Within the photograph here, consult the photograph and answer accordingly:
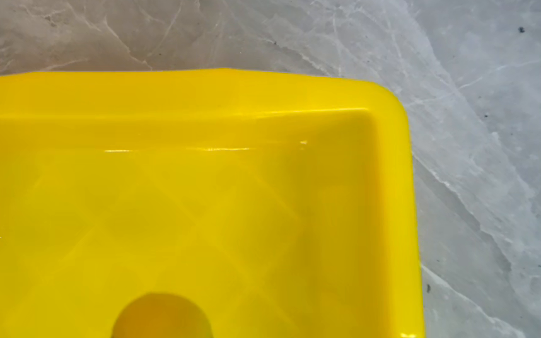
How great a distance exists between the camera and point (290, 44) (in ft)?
0.740

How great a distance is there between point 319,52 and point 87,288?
6.30 inches

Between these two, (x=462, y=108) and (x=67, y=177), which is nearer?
(x=67, y=177)

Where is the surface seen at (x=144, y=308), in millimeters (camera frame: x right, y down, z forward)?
(-24, 24, 78)

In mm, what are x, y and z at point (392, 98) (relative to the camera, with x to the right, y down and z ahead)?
(37, -22, 150)

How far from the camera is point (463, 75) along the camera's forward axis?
24.1cm

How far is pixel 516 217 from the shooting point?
0.783 feet

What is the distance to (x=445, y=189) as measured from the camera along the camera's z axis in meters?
0.234

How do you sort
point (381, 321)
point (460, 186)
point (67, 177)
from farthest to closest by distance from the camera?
point (460, 186), point (67, 177), point (381, 321)

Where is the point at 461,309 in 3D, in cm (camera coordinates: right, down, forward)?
(8.3, 5.9, 22.9)

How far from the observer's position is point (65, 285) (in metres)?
0.189

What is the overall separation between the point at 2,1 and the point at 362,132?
0.629 feet

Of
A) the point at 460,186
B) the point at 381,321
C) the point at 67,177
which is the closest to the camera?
the point at 381,321

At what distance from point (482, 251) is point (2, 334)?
229 millimetres

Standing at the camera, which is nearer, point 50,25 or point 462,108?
point 50,25

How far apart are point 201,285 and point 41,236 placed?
8.0 cm

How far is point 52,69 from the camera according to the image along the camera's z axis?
0.200 metres

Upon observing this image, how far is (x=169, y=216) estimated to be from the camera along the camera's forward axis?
0.201 metres

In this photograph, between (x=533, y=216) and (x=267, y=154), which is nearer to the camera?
(x=267, y=154)

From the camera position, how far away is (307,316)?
20.7 cm

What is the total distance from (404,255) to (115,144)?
12.6cm

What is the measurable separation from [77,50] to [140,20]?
0.120ft

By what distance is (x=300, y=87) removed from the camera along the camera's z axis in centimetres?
14.5
